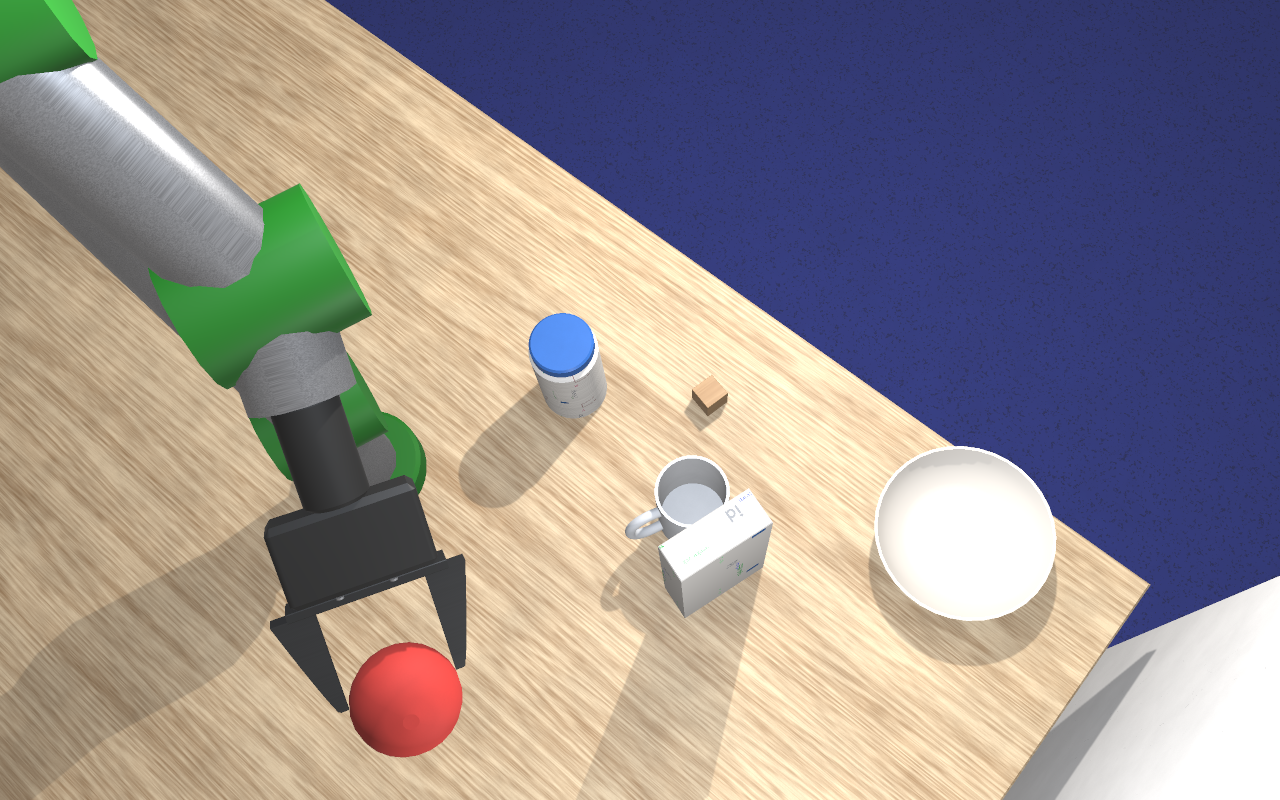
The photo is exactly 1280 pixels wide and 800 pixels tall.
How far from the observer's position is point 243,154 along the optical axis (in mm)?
1317

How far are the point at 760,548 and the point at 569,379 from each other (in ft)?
0.79

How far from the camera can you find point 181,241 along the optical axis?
59.2cm

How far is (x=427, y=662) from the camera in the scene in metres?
0.71

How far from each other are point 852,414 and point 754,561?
0.21 m

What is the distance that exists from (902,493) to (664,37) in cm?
145.5

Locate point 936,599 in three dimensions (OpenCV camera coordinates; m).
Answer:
(0.283, 0.190, 1.077)

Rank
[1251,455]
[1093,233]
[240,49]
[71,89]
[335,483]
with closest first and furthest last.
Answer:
1. [71,89]
2. [335,483]
3. [240,49]
4. [1251,455]
5. [1093,233]

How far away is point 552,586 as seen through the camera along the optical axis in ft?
3.67

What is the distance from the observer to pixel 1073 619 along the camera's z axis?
3.548ft

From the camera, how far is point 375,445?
1.07 meters

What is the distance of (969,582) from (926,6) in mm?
1559

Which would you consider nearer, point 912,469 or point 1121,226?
point 912,469

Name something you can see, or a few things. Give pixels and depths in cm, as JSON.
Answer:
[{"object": "bowl", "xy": [965, 533], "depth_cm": 111.2}, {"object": "mug", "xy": [682, 497], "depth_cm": 114.0}]

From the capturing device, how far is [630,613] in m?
1.11

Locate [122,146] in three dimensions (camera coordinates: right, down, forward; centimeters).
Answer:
(-25.6, -12.5, 55.8)

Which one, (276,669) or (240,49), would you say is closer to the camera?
(276,669)

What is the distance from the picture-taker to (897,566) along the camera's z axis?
42.83 inches
